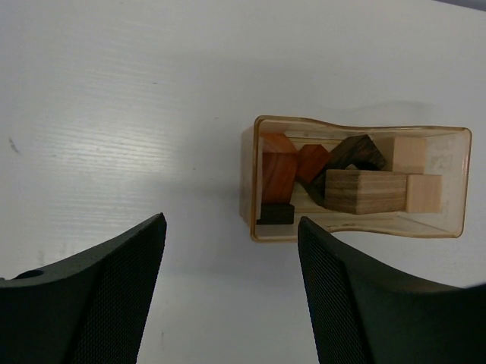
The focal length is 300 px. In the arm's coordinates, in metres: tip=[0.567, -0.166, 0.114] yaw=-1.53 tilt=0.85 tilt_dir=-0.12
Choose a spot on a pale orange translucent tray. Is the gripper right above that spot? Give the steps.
Pale orange translucent tray: pixel (448, 143)
Spot straight below the gripper: (213, 200)
Gap right in the image ≈ 0.219 m
Gap up in the image ≈ 0.053 m
Image right, in the arm's axes = (cos(yaw), sin(yaw)) = (cos(-1.53), sin(-1.53)) = (0.041, -0.999)
Image up, in the arm's axes = (-sin(yaw), cos(yaw)) = (0.999, 0.041)
Move = gap right × image right + gap up × image up = 0.219 × (0.041, -0.999) + 0.053 × (0.999, 0.041) = (0.062, -0.217) m
Target = tip + move = (0.567, -0.166) + (0.062, -0.217) = (0.629, -0.383) m
Distance to move = √(0.062² + (-0.217)²) = 0.226 m
Lined up (within 0.02 m)? 0.226 ≥ 0.02, so no
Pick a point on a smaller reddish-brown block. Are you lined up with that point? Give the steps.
Smaller reddish-brown block: pixel (314, 157)
Spot straight below the gripper: (213, 200)
Gap right in the image ≈ 0.072 m
Gap up in the image ≈ 0.035 m
Image right, in the arm's axes = (cos(yaw), sin(yaw)) = (cos(-1.53), sin(-1.53)) = (0.041, -0.999)
Image up, in the arm's axes = (-sin(yaw), cos(yaw)) = (0.999, 0.041)
Move = gap right × image right + gap up × image up = 0.072 × (0.041, -0.999) + 0.035 × (0.999, 0.041) = (0.038, -0.070) m
Target = tip + move = (0.567, -0.166) + (0.038, -0.070) = (0.605, -0.236) m
Distance to move = √(0.038² + (-0.070)²) = 0.080 m
Lined up (within 0.02 m)? 0.080 ≥ 0.02, so no
